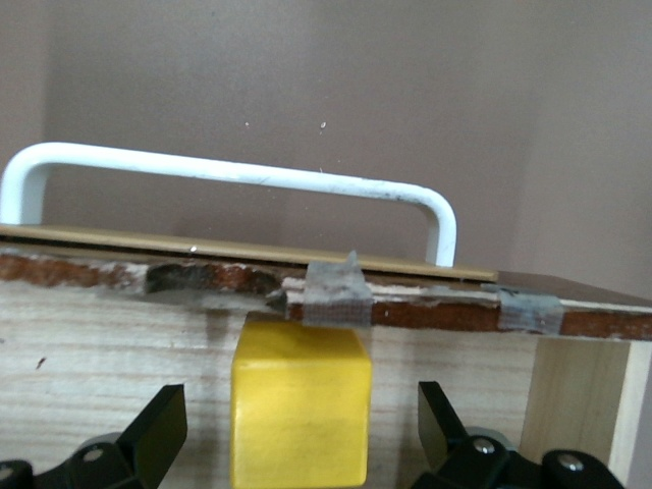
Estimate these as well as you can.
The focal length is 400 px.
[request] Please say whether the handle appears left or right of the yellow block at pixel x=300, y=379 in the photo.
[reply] Left.
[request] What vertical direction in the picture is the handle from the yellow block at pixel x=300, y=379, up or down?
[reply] Up.
